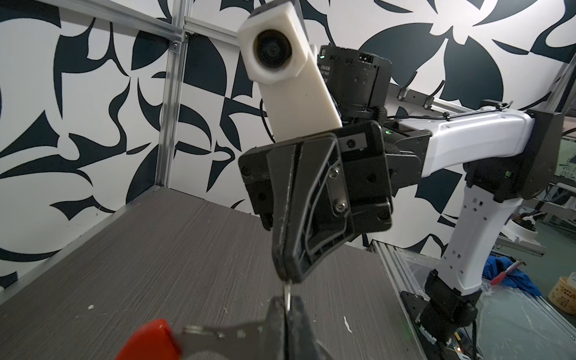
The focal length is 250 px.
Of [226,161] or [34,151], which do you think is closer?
[34,151]

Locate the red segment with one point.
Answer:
(141, 357)

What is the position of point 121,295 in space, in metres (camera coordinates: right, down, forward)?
(-0.289, 0.186, 0.424)

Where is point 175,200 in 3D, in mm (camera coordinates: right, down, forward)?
(-334, 56, 721)

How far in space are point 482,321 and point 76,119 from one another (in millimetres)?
1023

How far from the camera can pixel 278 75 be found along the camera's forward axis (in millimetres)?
134

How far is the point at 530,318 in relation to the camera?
72.8 centimetres

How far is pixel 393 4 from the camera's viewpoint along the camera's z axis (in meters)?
0.601

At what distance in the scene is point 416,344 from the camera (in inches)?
20.85

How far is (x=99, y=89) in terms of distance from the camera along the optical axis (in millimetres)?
472

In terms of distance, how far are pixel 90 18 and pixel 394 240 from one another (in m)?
0.949

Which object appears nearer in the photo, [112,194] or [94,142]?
[94,142]

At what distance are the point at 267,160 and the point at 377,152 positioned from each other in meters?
0.071

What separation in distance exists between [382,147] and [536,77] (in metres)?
0.786

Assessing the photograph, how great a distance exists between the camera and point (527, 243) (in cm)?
107.8

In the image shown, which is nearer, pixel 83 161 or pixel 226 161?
pixel 83 161

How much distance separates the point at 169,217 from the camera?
2.131 ft

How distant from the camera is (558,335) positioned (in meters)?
0.696
